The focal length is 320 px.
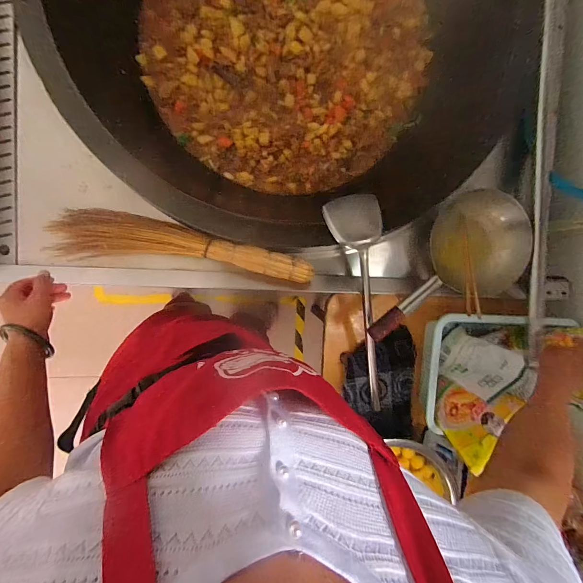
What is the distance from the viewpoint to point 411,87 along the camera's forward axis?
2.775ft

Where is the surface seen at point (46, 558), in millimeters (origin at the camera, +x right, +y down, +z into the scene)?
(-135, 147, 174)

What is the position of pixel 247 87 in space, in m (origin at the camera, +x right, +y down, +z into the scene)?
(-0.112, -0.524, 0.811)

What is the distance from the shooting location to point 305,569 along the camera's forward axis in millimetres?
183

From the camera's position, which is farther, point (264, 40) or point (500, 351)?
point (264, 40)

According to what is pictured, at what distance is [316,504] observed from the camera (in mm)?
217

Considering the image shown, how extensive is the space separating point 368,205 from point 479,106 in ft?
1.486

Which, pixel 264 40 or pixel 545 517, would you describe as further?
pixel 264 40

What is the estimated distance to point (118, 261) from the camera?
678mm

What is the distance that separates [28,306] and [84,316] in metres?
0.995

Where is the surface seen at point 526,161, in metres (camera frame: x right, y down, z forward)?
(0.559, -0.309, 0.753)

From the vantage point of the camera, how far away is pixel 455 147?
0.791 meters

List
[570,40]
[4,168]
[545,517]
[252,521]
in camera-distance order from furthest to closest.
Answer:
[570,40] → [4,168] → [545,517] → [252,521]

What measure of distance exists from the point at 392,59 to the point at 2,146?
3.007 ft

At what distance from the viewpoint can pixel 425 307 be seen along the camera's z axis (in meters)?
0.849

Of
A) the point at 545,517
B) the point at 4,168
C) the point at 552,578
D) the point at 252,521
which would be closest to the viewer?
the point at 252,521

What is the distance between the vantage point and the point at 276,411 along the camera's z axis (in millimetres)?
271

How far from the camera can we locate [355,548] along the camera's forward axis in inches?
7.90

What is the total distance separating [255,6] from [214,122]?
294 millimetres

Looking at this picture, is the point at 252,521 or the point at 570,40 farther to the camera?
the point at 570,40

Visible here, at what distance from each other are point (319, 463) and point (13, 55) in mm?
901

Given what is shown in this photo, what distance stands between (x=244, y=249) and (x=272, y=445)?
1.513 ft

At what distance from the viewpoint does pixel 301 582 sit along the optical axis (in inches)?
6.97
